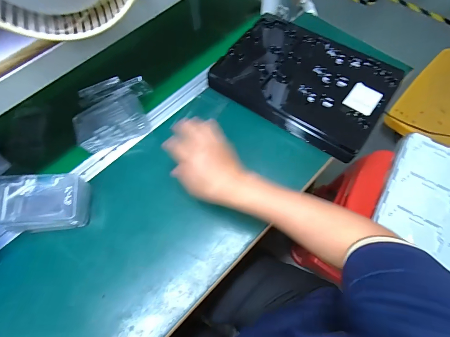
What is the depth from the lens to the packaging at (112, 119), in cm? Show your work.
Edges: (72, 120), (149, 120)
Real size across the view ≈ 14.9 cm
Size in pixels = 149 - 72 = 77 px
Focal length ≈ 260 px
Depth = focal length * real size / size in pixels = 260 * 14.9 / 77 = 50.3 cm
